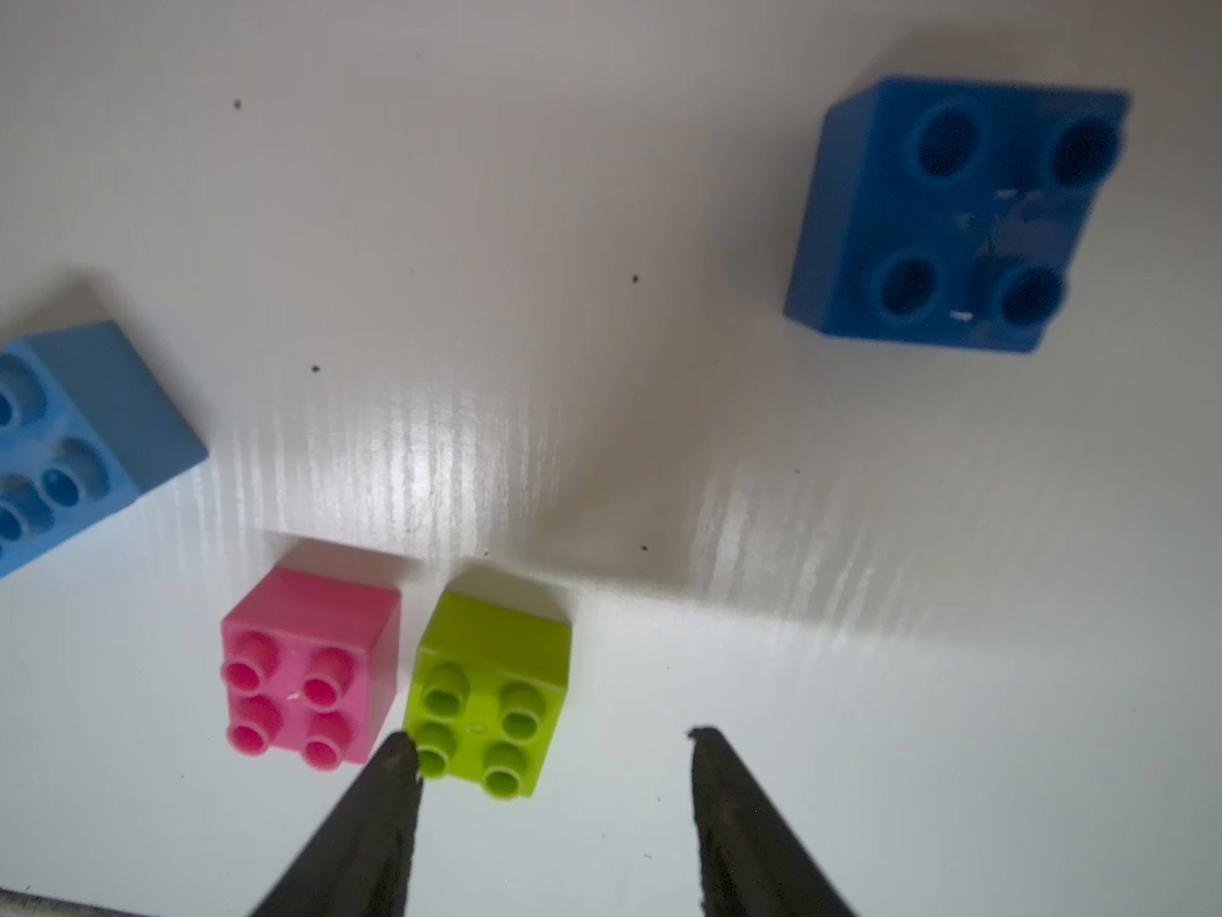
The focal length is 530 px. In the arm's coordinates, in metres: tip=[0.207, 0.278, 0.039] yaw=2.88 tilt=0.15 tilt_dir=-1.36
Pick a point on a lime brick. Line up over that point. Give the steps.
Lime brick: pixel (490, 697)
Spot straight below the gripper: (551, 698)
Offset right in the image ~ -0.013 m
Offset up in the image ~ -0.001 m
Image right, in the arm's axes = (cos(yaw), sin(yaw)) = (cos(2.88), sin(2.88)) = (-0.966, 0.259)
Image up, in the arm's axes = (-sin(yaw), cos(yaw)) = (-0.259, -0.966)
Move = offset right * image right + offset up * image up = -0.013 * (-0.966, 0.259) + (-0.001) * (-0.259, -0.966) = (0.013, -0.002) m
New position = tip + move = (0.207, 0.278) + (0.013, -0.002) = (0.220, 0.276) m
Distance to move = sqrt(0.013**2 + (-0.002)**2) = 0.013 m
Lined up before the move (within 0.02 m)? 0.013 < 0.02, so yes
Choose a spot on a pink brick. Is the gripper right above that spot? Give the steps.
Pink brick: pixel (310, 664)
Spot straight below the gripper: (551, 698)
Offset right in the image ~ -0.052 m
Offset up in the image ~ 0.004 m
Image right, in the arm's axes = (cos(yaw), sin(yaw)) = (cos(2.88), sin(2.88)) = (-0.966, 0.259)
Image up, in the arm's axes = (-sin(yaw), cos(yaw)) = (-0.259, -0.966)
Move = offset right * image right + offset up * image up = -0.052 * (-0.966, 0.259) + 0.004 * (-0.259, -0.966) = (0.049, -0.017) m
New position = tip + move = (0.207, 0.278) + (0.049, -0.017) = (0.256, 0.261) m
Distance to move = sqrt(0.049**2 + (-0.017)**2) = 0.052 m
Lined up (within 0.02 m)? 0.052 >= 0.02, so no
